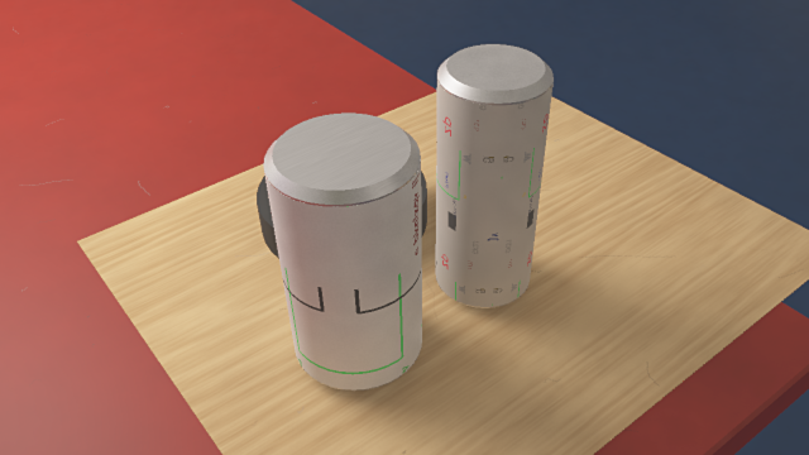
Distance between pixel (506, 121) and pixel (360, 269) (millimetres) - 91 millimeters
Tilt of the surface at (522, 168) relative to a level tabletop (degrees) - 90°
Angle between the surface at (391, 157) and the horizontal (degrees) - 0°
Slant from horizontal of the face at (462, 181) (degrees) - 90°
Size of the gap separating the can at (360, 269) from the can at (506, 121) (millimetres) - 24 millimeters
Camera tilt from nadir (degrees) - 51°
